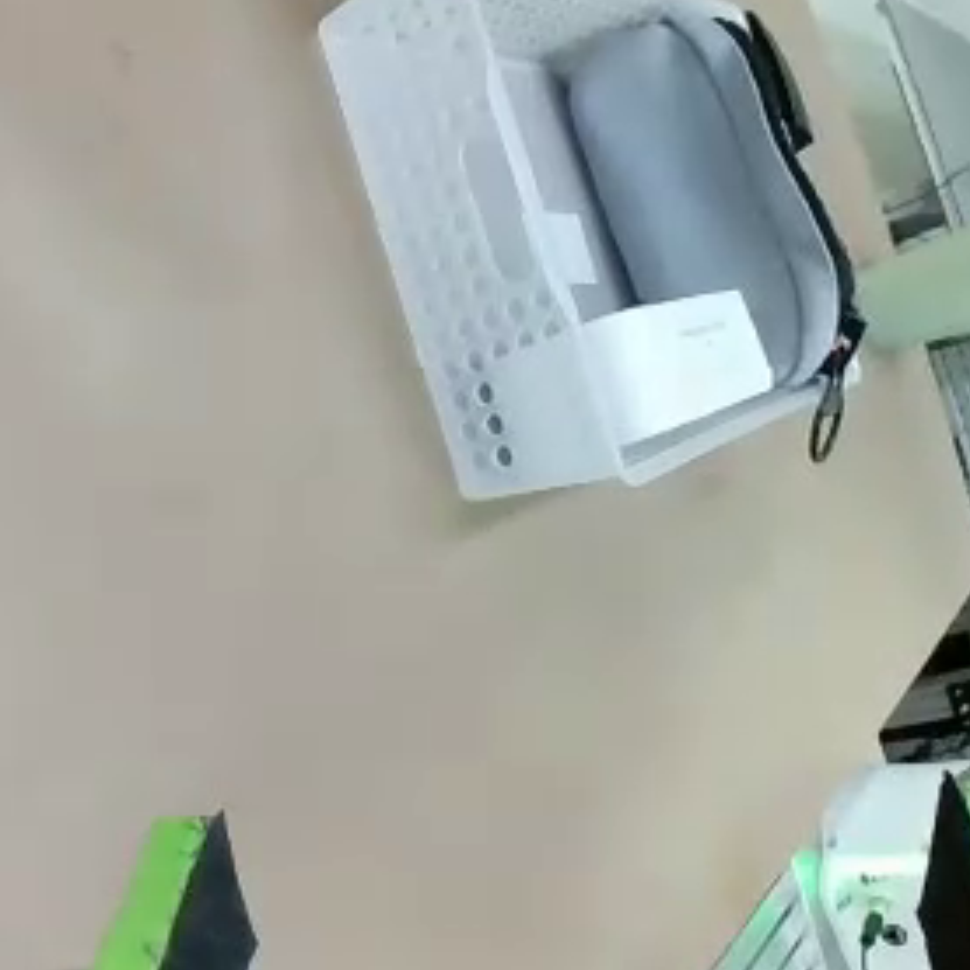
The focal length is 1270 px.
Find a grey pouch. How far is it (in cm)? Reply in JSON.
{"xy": [684, 106], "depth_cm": 58.0}
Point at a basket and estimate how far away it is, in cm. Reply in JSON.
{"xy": [442, 54], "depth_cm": 43.3}
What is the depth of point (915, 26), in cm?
180.8
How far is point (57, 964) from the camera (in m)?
0.284
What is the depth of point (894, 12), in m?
1.721
